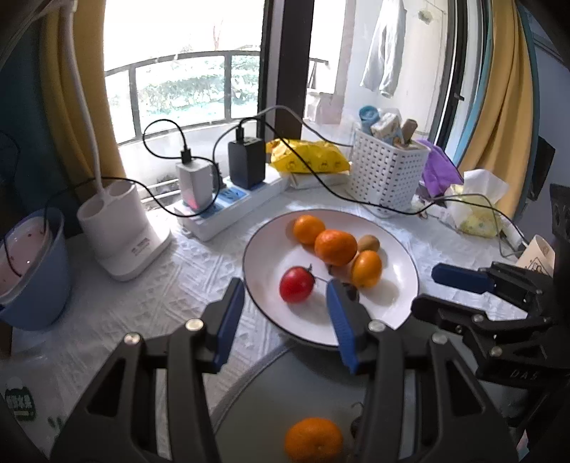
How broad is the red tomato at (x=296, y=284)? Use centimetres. 3.2 cm
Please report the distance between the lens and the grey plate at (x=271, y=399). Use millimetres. 128 mm
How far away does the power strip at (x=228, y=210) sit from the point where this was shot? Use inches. 10.6 in
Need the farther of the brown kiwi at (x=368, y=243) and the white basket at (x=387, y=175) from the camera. The white basket
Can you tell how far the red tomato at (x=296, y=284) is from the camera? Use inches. 7.0 in
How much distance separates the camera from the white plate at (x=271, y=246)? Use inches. 9.3 in
